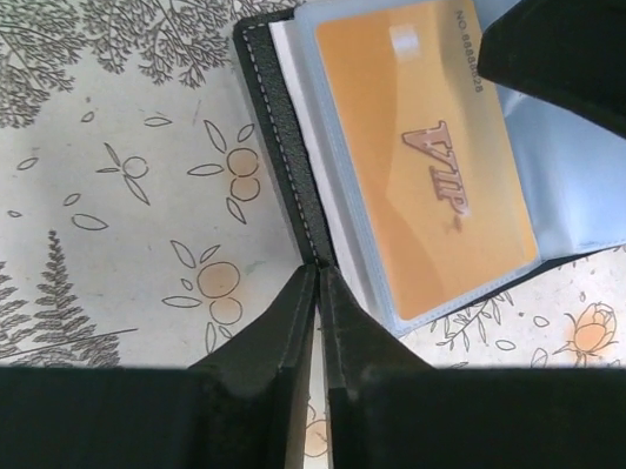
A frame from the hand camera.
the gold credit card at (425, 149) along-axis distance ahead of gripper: 2.5 centimetres.
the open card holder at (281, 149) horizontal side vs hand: Left.
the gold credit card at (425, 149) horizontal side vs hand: Right.
